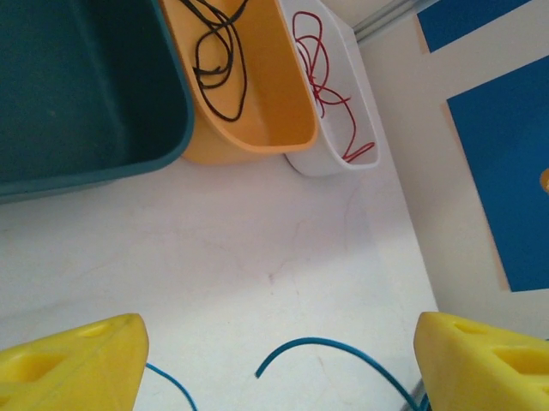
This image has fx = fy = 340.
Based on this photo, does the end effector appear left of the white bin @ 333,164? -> Yes
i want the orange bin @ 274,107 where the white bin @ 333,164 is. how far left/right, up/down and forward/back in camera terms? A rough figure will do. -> Right 6 cm, then down 6 cm, then forward 1 cm
